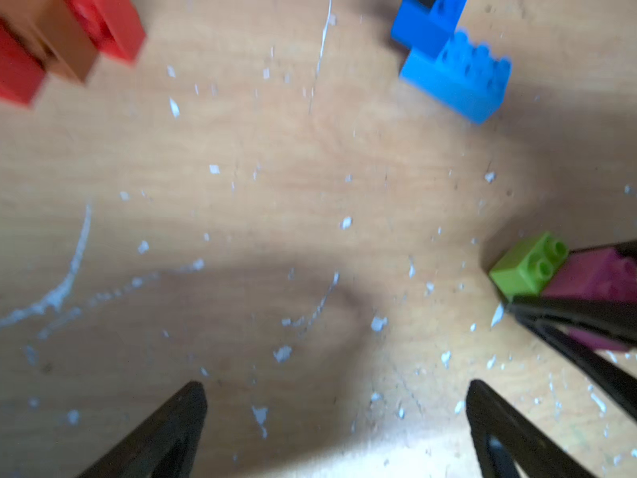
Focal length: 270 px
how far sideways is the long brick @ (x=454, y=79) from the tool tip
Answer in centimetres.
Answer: Right 8 cm
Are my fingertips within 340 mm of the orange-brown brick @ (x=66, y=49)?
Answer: Yep
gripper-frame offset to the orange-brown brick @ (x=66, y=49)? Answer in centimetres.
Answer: Left 12 cm; up 11 cm; forward 8 cm
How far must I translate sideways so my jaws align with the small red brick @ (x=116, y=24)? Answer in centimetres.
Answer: Left 10 cm
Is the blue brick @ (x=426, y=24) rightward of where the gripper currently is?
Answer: Yep
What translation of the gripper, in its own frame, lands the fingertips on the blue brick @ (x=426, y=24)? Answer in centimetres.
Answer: Right 5 cm; up 12 cm; forward 12 cm
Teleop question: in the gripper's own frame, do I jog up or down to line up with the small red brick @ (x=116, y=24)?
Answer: Up
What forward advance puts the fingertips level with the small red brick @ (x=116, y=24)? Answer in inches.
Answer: 4 in
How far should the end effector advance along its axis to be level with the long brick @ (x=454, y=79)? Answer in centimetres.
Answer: 12 cm
